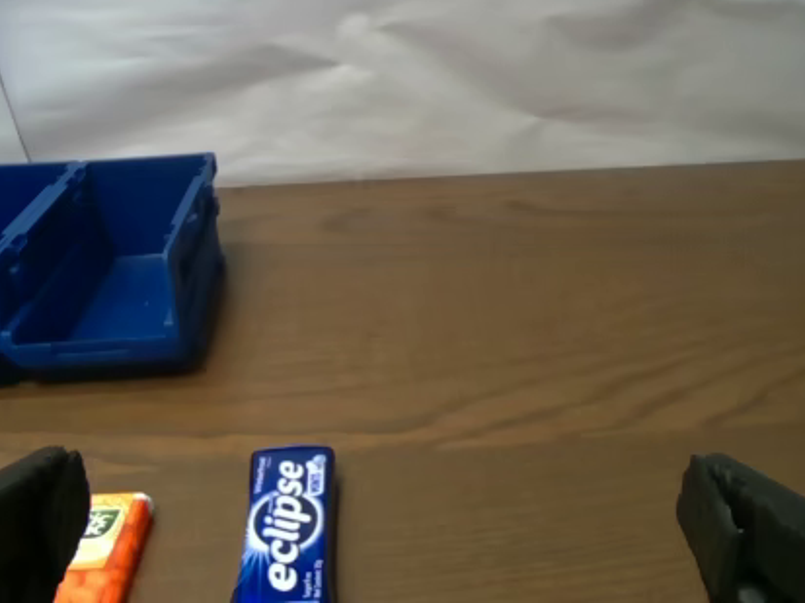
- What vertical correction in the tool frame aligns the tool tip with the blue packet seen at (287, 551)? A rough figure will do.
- down: 15 cm
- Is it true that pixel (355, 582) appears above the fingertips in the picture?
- no
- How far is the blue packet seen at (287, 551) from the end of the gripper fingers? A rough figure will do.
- 18 cm
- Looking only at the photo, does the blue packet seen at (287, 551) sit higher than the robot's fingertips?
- no
